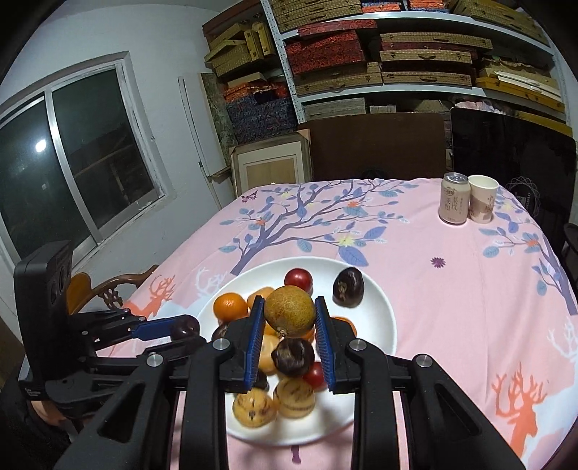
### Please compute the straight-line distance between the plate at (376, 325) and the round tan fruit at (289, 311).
about 165 millimetres

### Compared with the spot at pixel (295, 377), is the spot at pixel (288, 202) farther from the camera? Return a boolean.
true

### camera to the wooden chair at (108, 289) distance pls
about 673 millimetres

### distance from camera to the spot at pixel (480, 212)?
about 322 millimetres

